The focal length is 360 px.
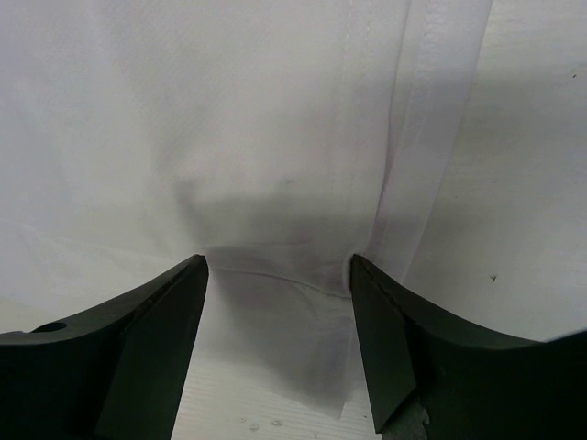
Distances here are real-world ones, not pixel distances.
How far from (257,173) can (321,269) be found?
48 millimetres

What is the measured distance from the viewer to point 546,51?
10.8 cm

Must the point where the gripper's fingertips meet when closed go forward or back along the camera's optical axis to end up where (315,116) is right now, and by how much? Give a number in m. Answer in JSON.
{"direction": "back", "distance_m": 0.020}

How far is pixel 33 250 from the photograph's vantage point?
186 millimetres

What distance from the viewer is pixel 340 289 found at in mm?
156

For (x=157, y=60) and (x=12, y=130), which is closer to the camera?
(x=157, y=60)

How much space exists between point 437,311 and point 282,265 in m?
0.079

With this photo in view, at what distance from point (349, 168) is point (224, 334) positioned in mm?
105

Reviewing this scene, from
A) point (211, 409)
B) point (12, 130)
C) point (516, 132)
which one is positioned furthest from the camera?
point (211, 409)

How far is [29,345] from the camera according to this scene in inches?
1.97

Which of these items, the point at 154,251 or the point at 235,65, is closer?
the point at 235,65

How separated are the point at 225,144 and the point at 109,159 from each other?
0.180 ft

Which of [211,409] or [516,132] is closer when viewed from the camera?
[516,132]

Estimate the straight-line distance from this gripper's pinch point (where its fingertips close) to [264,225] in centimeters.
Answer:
1.8

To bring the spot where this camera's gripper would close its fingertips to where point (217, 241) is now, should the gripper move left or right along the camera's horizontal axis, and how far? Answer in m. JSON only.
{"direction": "left", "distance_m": 0.027}

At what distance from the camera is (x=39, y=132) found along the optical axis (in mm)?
157

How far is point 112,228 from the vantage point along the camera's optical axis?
0.169 meters

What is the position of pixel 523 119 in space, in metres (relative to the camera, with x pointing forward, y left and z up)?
(0.116, -0.075, 0.035)

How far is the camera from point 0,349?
0.045 m

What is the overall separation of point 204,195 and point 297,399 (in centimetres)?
11.7

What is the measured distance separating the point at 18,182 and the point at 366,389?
0.196 m

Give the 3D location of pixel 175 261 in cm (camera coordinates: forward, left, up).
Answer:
(16.9, 5.6, -1.7)

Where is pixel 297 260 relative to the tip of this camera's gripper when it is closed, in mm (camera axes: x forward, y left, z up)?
(5, -8, 1)

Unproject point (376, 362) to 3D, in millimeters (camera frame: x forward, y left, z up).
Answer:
(107, -25, -41)

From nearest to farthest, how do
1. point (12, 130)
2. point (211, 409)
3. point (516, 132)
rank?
point (516, 132)
point (12, 130)
point (211, 409)

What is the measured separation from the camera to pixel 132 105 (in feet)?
0.468

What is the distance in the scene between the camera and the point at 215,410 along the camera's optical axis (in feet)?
0.673
